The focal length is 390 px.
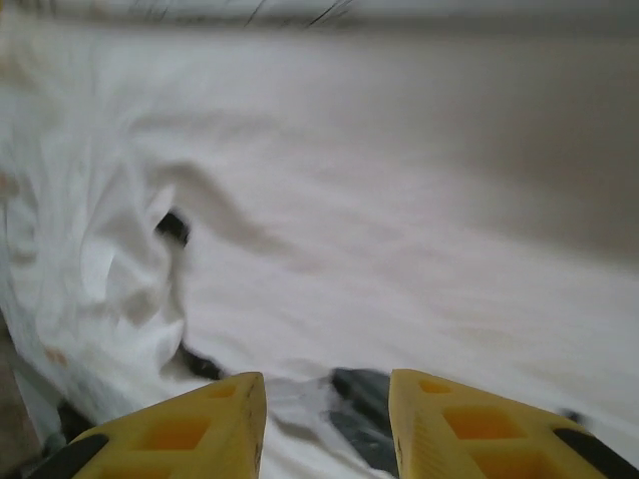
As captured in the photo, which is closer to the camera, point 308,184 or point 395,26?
point 395,26

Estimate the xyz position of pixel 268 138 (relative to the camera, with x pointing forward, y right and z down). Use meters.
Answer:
(0.160, -0.021, -0.041)

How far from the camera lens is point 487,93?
0.108m

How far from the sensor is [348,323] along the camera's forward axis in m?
0.167

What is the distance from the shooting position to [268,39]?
0.145m

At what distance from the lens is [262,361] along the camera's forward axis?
0.214 m

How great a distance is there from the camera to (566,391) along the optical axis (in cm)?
12.2

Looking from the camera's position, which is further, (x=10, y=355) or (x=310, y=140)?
(x=10, y=355)

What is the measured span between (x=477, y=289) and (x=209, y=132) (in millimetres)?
132

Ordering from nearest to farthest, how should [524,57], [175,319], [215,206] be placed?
[524,57] → [215,206] → [175,319]

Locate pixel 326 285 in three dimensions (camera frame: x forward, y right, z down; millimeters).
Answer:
(167, 3, 19)

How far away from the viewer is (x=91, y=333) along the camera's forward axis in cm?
36.3

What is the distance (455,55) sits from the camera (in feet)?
0.359

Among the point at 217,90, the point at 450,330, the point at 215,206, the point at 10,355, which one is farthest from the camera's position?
the point at 10,355

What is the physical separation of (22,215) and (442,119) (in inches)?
16.04

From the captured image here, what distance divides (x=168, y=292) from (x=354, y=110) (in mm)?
179

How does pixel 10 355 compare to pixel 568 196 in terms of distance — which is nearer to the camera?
pixel 568 196

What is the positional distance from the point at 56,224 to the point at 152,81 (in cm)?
20.6

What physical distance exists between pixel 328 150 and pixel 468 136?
5.1cm

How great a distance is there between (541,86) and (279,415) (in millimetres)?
203

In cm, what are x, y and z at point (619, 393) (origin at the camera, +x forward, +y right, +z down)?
(11.3, 8.8, 4.5)

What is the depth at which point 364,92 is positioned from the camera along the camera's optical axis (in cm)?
12.9

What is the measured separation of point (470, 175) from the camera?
118mm
